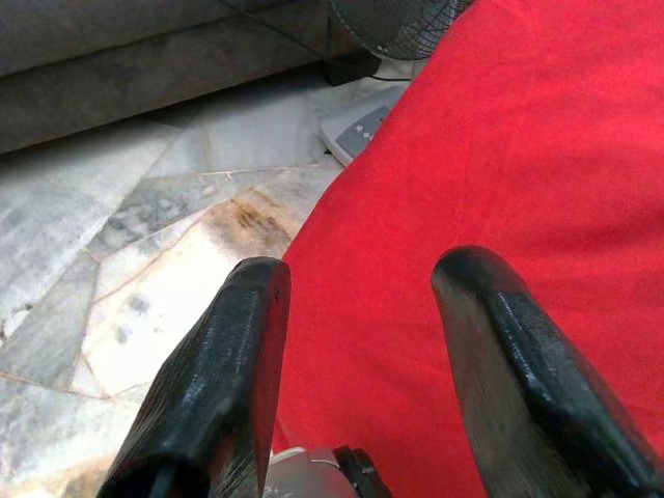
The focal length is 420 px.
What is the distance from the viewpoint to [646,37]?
233mm

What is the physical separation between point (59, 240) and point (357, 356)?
56.7 cm

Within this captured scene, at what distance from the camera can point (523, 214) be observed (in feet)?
0.869

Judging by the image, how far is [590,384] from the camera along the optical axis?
59 mm

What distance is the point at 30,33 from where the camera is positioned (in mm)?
540

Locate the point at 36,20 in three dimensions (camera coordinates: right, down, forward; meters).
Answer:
(-0.381, -0.293, 0.531)

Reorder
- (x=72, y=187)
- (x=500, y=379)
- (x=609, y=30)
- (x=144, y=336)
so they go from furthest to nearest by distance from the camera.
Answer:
(x=72, y=187) > (x=144, y=336) > (x=609, y=30) > (x=500, y=379)

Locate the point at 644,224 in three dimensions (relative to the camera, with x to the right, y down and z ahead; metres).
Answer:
(0.163, -0.014, 0.222)

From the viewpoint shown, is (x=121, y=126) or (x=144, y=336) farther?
(x=121, y=126)

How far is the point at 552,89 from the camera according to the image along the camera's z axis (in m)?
0.261

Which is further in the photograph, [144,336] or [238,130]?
[238,130]

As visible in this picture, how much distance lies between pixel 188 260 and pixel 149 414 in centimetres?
62.9

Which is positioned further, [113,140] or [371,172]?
[113,140]

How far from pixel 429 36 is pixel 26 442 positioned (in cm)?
68.1

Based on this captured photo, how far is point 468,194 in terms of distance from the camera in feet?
0.959

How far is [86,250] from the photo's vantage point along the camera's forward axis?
0.663 meters

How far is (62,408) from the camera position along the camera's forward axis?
20.68 inches

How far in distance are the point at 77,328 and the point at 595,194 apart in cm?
63.4

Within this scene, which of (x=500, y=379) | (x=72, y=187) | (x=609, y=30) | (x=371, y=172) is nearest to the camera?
(x=500, y=379)

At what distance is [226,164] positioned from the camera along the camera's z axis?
30.41 inches

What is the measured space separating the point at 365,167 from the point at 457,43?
119mm

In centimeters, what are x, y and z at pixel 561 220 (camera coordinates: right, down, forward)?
(13.4, -1.8, 24.9)

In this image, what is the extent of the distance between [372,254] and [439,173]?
8.6 cm
